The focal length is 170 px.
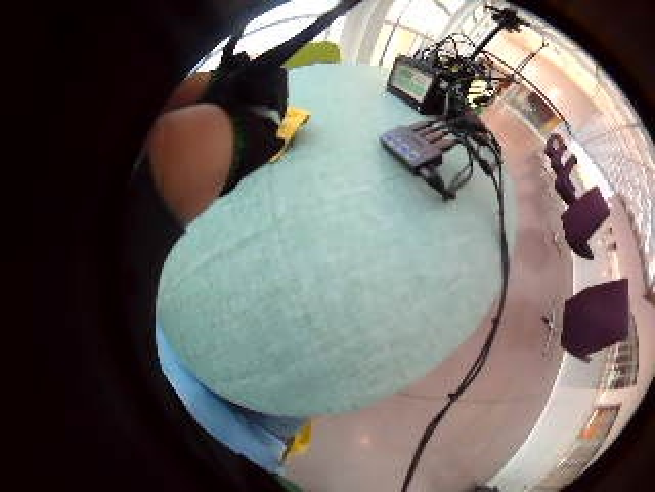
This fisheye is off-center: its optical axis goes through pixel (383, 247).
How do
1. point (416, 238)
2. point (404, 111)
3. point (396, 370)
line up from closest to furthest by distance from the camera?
1. point (396, 370)
2. point (416, 238)
3. point (404, 111)

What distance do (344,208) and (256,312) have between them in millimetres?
132

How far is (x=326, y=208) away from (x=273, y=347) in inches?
5.59

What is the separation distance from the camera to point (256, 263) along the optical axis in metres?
0.126

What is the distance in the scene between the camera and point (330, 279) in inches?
5.49

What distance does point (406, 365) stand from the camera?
131mm

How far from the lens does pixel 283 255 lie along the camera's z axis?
134mm

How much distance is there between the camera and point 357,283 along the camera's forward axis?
146 millimetres

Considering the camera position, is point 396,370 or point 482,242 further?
point 482,242

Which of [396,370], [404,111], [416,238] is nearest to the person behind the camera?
[396,370]

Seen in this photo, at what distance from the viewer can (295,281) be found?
5.14 inches

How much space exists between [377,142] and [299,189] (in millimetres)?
126

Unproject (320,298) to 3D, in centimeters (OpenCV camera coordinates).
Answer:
(-5.4, 4.2, 13.2)

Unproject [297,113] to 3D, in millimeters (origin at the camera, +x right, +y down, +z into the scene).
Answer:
(-117, -182, 158)

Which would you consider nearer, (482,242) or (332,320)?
(332,320)

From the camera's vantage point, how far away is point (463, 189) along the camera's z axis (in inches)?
8.49

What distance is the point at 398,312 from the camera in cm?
14.7

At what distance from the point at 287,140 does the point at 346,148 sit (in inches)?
3.14

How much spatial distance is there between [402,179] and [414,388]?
9.04 inches

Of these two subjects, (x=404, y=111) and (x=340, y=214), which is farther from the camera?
(x=404, y=111)

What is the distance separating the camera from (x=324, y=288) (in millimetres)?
135

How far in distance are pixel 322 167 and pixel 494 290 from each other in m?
0.259

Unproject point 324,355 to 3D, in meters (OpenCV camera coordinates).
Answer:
(-0.051, 0.091, 0.117)
